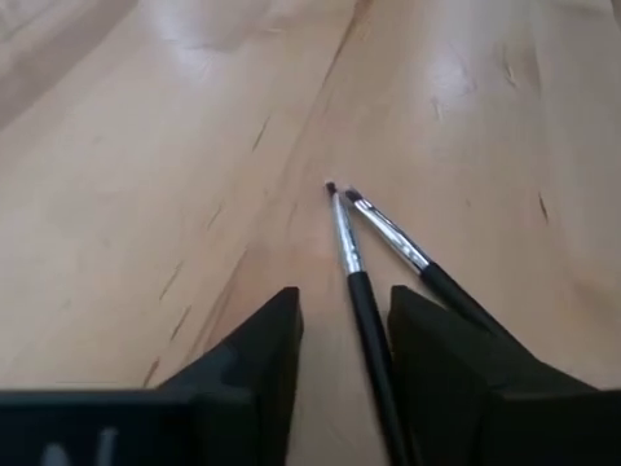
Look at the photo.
(1) Should the gripper move down or up in the image if it needs to close in on the silver ferrule at [351, 258]?
Solution: up
(2) Is the direct distance between the dark pencil-like stick at [365, 311] and the gripper's fingertips over 40 mm?
Solution: no
